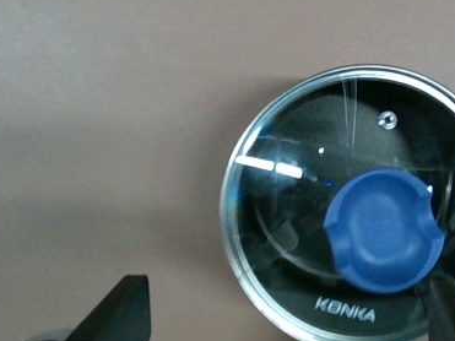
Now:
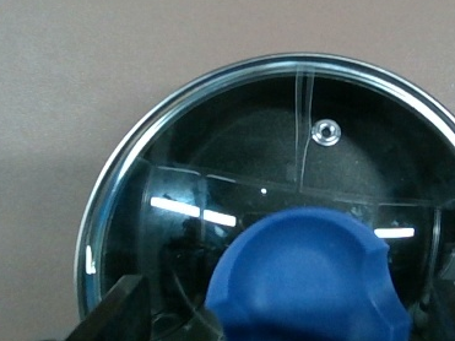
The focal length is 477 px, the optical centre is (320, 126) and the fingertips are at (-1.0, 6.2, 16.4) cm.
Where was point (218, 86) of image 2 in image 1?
[310, 88]
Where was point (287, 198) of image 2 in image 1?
[343, 161]
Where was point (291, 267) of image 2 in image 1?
[372, 205]
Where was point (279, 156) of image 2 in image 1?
[334, 129]
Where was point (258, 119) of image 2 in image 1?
[320, 102]
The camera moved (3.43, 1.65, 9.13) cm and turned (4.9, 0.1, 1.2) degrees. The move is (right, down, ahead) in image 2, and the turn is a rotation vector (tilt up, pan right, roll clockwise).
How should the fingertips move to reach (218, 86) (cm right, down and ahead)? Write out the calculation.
In image 1: (310, 88)
Lens distortion: small
Corrected for the turn = (310, 88) rotated by (-4.9, -0.1, -1.2) degrees = (309, 129)
Shift in x = 309 - 218 = 91 px
Pixels from centre = 309 - 320 = -11 px
Depth = (focal length × move right - pixels from centre × move ahead) / shift = (477 × 3.43 - (-11) × 9.13) / 91 = (1636.11 - (-100.43)) / 91 = 1736.54 / 91 = 19.1 cm
Right of the camera = (x - centre x) × depth / focal length = (218 - 320) × 19.1 / 477 = -4.1 cm
Down from the camera = (y - centre y) × depth / focal length = (86 - 126) × 19.1 / 477 = -1.6 cm
Offset = (right, down, depth) - fingertips = (-4.1, -1.6, 19.1) - (-1.0, 6.2, 16.4) = (-3.1, -7.8, 2.7) cm
Between the fingers? no
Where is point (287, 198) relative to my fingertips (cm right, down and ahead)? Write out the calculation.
In image 1: (343, 161)
Lens distortion: small
Corrected for the turn = (343, 161) rotated by (-4.9, -0.1, -1.2) degrees = (344, 202)
Shift in x = 344 - 287 = 57 px
Pixels from centre = 344 - 320 = 24 px
Depth = (focal length × move right - pixels from centre × move ahead) / shift = (477 × 3.43 - 24 × 9.13) / 57 = (1636.11 - 219.12) / 57 = 1416.99 / 57 = 24.9 cm
Right of the camera = (x - centre x) × depth / focal length = (287 - 320) × 24.9 / 477 = -1.7 cm
Down from the camera = (y - centre y) × depth / focal length = (198 - 126) × 24.9 / 477 = 3.8 cm
Offset = (right, down, depth) - fingertips = (-1.7, 3.8, 24.9) - (-1.0, 6.2, 16.4) = (-0.7, -2.4, 8.5) cm
Between the fingers? no
